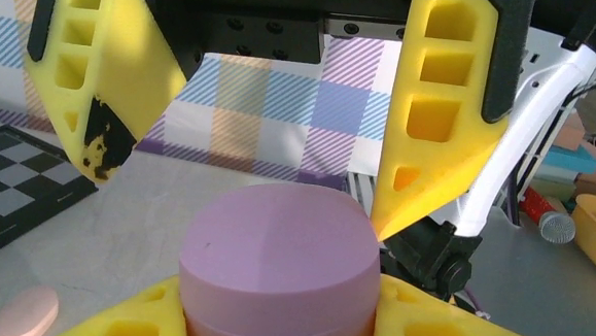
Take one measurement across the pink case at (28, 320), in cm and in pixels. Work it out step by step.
Actual size ≈ 4.3 cm
Edge pixels: (10, 302), (42, 334)
Size in the image = √((42 − 10)² + (334 − 302)²) = 45 px
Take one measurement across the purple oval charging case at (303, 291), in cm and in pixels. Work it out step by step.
Actual size ≈ 3.5 cm
Edge pixels: (180, 291), (379, 291)
Size in the image = 379 − 180 = 199 px
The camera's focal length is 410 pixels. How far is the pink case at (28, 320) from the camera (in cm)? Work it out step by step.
Distance = focal length × actual size ÷ size in the image = 410 × 4.3 ÷ 45 = 39.2 cm
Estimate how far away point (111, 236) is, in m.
0.507
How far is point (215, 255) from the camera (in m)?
0.071
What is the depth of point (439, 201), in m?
0.094
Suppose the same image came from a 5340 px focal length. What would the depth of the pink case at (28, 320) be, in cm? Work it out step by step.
Distance = focal length × actual size ÷ size in the image = 5340 × 4.3 ÷ 45 = 510.3 cm
